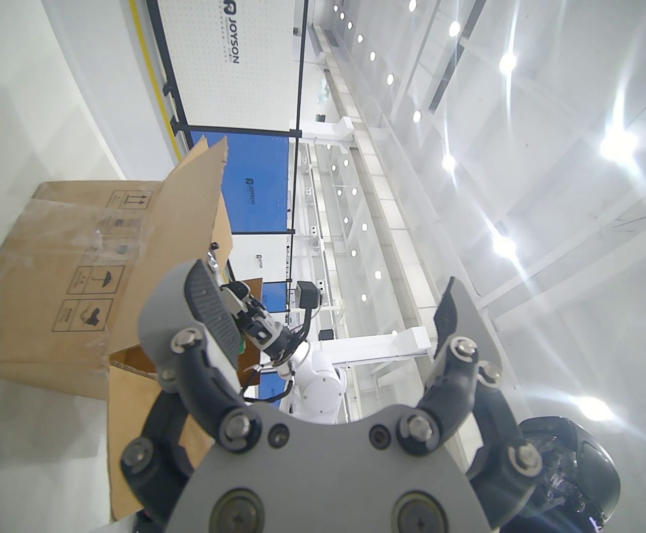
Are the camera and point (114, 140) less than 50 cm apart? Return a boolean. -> False
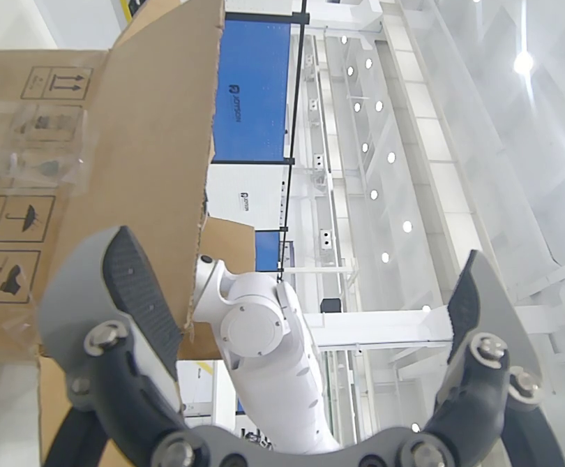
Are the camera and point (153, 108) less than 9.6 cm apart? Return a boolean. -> False
